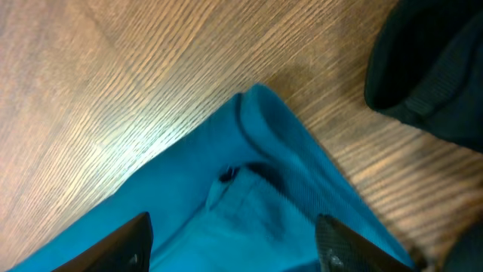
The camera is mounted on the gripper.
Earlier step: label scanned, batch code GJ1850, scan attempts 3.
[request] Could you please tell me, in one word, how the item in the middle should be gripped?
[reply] Gently
[request] How far apart sideways are the gripper tips and the dark cloth located at (430, 68), and in what direction? Use cm.
[reply] right: 7.4
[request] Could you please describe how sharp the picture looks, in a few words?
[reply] Rather soft and slightly blurry
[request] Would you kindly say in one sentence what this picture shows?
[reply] A crumpled teal cloth lies on a wood-grain surface, with dark gripper tips at the bottom edge and a black object at the upper right.
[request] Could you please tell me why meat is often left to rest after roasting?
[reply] Resting helps the meat keep its juices when it is sliced.
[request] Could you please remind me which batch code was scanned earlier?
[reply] Batch code GJ1850
